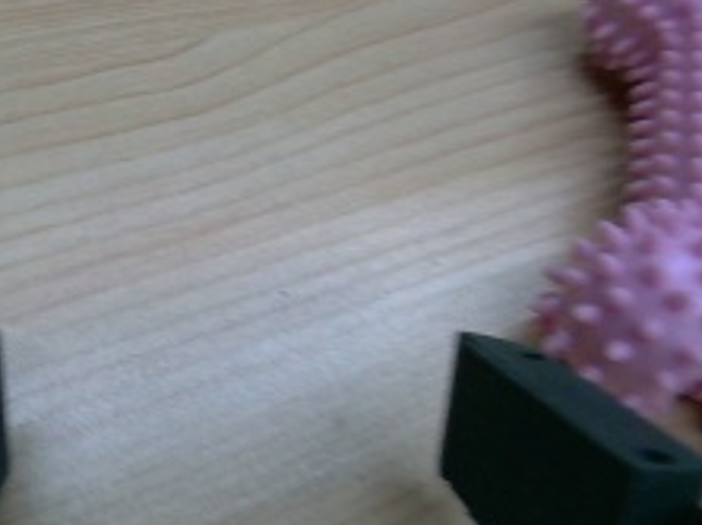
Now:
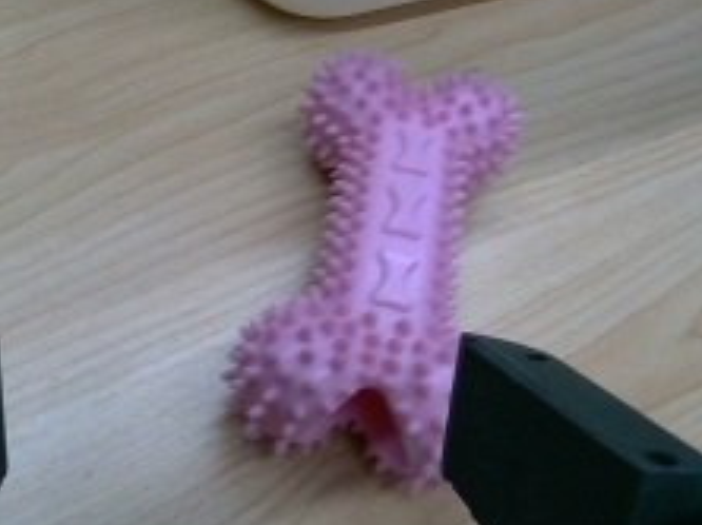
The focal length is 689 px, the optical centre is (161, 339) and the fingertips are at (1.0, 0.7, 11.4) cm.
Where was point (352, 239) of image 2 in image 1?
out of view
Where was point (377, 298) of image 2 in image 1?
out of view
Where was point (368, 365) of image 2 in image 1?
out of view
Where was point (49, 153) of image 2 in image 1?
[253, 27]
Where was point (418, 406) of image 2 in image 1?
out of view
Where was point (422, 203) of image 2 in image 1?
out of view
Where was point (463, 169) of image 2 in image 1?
out of view
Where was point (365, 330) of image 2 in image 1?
out of view
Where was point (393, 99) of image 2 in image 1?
out of view
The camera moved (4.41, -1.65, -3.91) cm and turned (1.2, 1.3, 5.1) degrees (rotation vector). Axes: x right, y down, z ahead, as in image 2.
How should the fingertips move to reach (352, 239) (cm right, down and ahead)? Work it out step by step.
In image 1: out of view, so can't triangulate
Estimated depth ≈ 15.2 cm
Right of the camera = (x − centre x) × depth ÷ focal length = (352 − 161) × 15.2 ÷ 689 = 4.2 cm
Down from the camera = (y − centre y) × depth ÷ focal length = (239 − 339) × 15.2 ÷ 689 = -2.2 cm
From the fingertips = (right, down, depth) − fingertips = (4.2, -2.2, 15.2) − (1.0, 0.7, 11.4) = (3.2, -2.9, 3.8) cm
Would closing now pinch that exact spot? no
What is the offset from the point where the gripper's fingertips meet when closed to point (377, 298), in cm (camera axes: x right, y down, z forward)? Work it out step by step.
In image 1: out of view, so can't triangulate
Estimated depth ≈ 14.4 cm
Right of the camera = (x − centre x) × depth ÷ focal length = (377 − 161) × 14.4 ÷ 689 = 4.5 cm
Down from the camera = (y − centre y) × depth ÷ focal length = (298 − 339) × 14.4 ÷ 689 = -0.9 cm
From the fingertips = (right, down, depth) − fingertips = (4.5, -0.9, 14.4) − (1.0, 0.7, 11.4) = (3.5, -1.6, 3.0) cm
Would closing now pinch that exact spot? no
